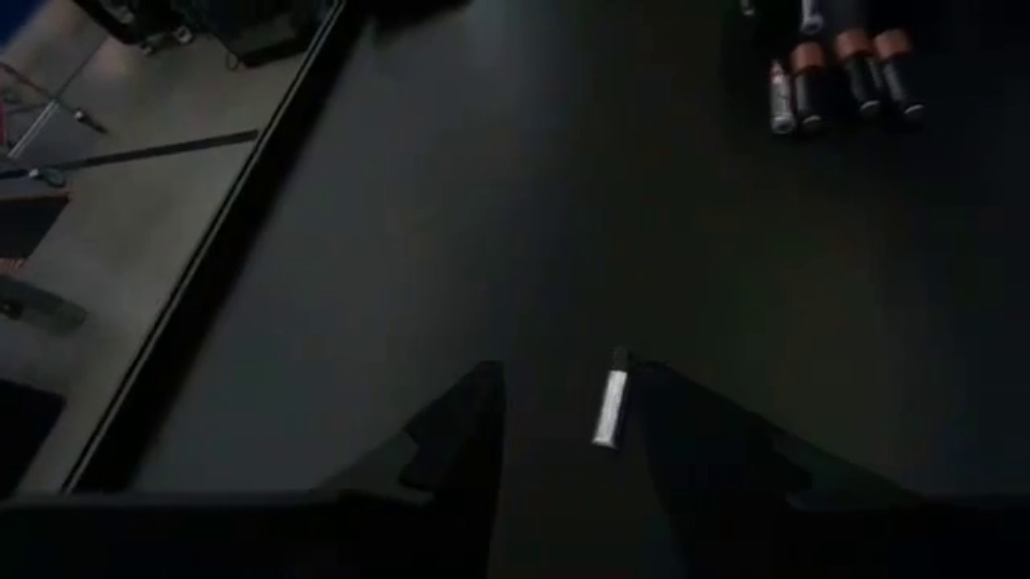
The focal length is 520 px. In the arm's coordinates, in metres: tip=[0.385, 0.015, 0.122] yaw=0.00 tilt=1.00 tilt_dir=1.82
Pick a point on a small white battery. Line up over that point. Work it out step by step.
Small white battery: at (609, 401)
Spot straight below the gripper: (658, 509)
Error right in the picture ≈ -0.013 m
Error up in the picture ≈ 0.043 m
Picture right, in the arm's axes = (cos(yaw), sin(yaw)) = (cos(0.00), sin(0.00)) = (1.000, 0.000)
Picture up, in the arm's axes = (-sin(yaw), cos(yaw)) = (0.000, 1.000)
Move = error right × picture right + error up × picture up = -0.013 × (1.000, 0.000) + 0.043 × (0.000, 1.000) = (-0.013, 0.043) m
New position = tip + move = (0.385, 0.015) + (-0.013, 0.043) = (0.372, 0.058) m
Length of the move = √((-0.013)² + 0.043²) = 0.045 m
Lined up to begin with (within 0.02 m)? 0.045 ≥ 0.02, so no
